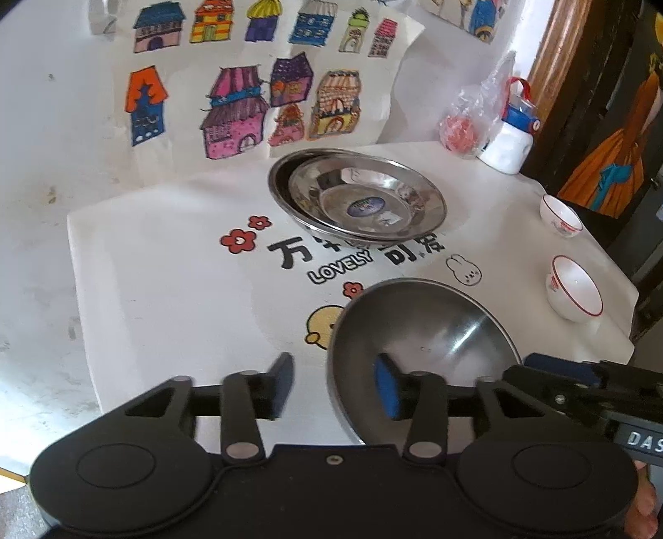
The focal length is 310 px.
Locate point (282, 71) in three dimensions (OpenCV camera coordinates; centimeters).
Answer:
(-5.5, -22.3, 29.7)

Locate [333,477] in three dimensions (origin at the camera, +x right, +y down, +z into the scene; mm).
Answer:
(0, 40, 50)

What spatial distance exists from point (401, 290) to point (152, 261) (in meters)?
0.197

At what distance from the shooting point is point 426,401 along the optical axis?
0.080 metres

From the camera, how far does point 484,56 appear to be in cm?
46.4

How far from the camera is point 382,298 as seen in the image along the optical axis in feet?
0.609

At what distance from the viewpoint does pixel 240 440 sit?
0.060 meters

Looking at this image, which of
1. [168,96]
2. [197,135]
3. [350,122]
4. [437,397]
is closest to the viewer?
[437,397]

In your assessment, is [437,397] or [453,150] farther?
[453,150]

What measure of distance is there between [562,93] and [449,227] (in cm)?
51.9

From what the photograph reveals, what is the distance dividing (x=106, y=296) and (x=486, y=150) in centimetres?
62.9

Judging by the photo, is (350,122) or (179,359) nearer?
(179,359)

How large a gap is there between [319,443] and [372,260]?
167 mm

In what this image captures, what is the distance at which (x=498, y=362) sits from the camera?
171mm

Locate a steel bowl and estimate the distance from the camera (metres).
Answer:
(422, 332), 0.191 metres

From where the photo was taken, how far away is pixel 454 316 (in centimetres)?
19.1

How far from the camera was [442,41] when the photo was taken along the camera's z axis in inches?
15.24

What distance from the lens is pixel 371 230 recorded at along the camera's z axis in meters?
0.291
